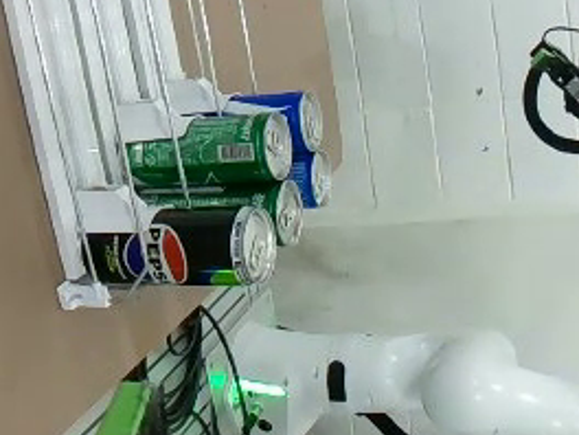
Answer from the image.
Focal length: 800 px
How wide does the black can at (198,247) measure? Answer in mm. ~52 millimeters
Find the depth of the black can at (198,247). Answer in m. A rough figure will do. ~0.53 meters
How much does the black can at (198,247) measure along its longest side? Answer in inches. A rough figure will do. ~5 inches
